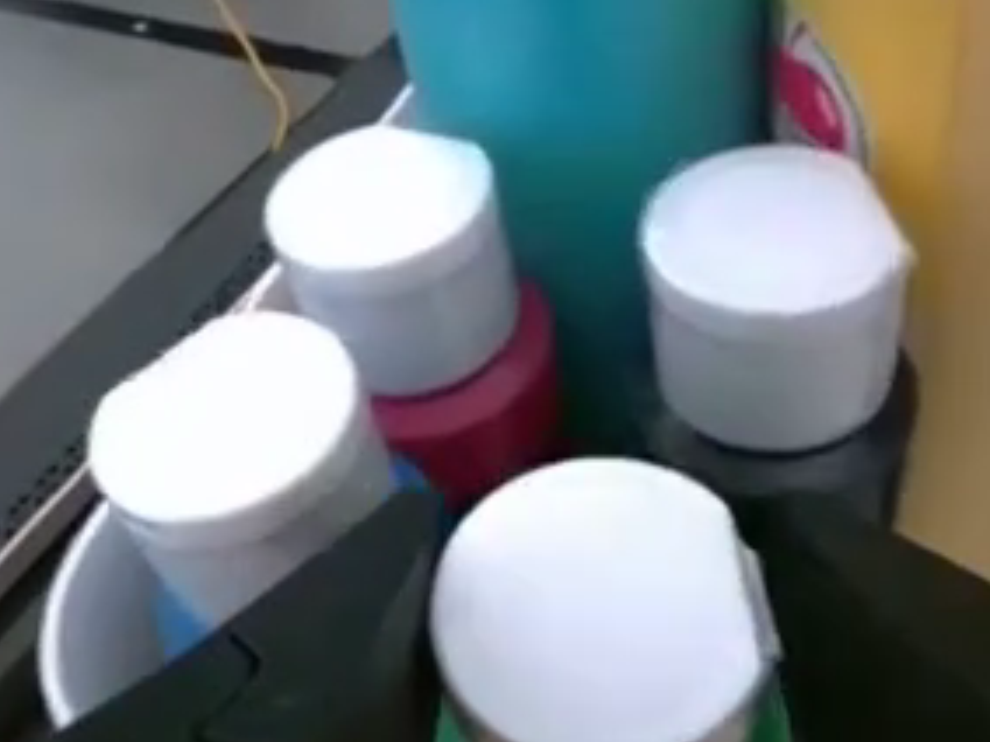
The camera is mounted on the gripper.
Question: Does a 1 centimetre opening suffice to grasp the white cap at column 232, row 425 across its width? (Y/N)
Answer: N

